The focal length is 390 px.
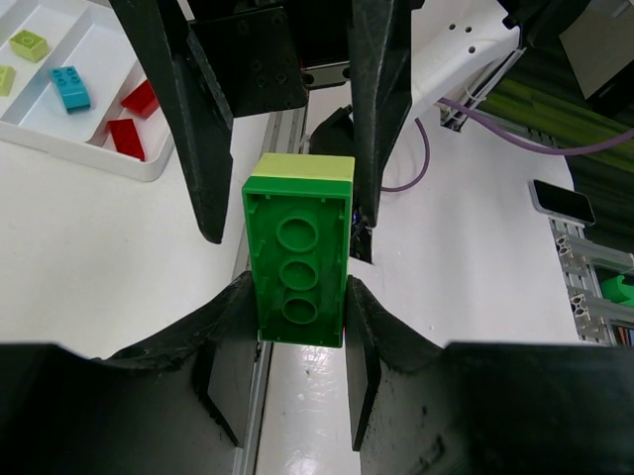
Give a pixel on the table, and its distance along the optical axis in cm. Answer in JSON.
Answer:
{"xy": [79, 247], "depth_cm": 45.3}

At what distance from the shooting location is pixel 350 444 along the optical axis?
445 millimetres

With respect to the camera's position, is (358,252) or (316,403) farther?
(358,252)

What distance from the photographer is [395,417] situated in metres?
0.054

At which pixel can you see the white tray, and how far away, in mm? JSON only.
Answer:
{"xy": [79, 150], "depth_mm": 480}

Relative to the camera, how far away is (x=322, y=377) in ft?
1.539

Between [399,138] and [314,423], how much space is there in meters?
0.510

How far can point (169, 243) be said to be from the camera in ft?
1.613

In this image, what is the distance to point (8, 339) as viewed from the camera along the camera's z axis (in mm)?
390

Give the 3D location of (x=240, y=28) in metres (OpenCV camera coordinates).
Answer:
(-0.032, -0.089, 0.162)

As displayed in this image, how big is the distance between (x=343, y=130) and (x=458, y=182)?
336 millimetres

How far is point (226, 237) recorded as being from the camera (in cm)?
52.1

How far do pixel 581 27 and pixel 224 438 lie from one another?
401.6 centimetres

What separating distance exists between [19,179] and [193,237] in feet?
0.711

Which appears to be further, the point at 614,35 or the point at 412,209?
the point at 614,35

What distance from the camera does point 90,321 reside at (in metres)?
0.422

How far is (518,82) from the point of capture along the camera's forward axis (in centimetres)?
271.5

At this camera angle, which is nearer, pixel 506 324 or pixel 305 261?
pixel 305 261

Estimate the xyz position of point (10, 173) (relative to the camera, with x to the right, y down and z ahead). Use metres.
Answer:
(-0.373, -0.082, 0.467)
